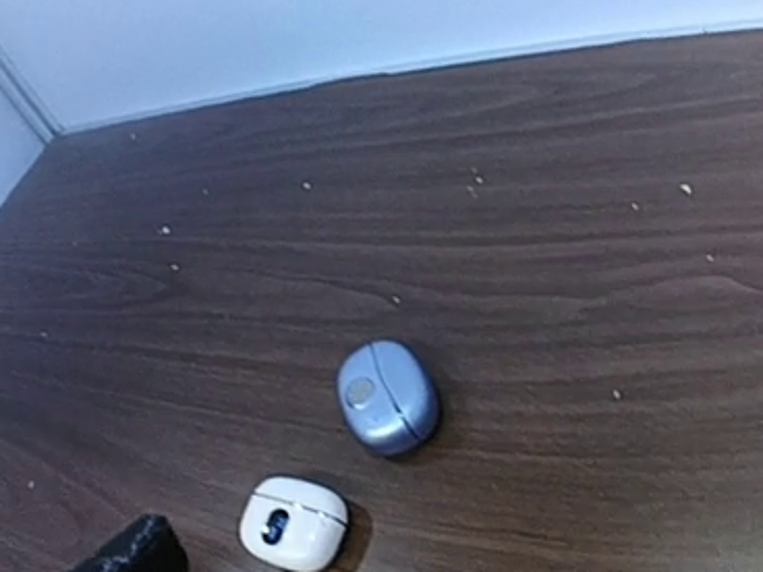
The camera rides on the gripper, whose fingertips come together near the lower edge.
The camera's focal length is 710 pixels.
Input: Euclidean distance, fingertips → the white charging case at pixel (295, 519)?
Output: 0.244 meters
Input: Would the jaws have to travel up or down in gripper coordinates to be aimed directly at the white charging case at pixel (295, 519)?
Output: down
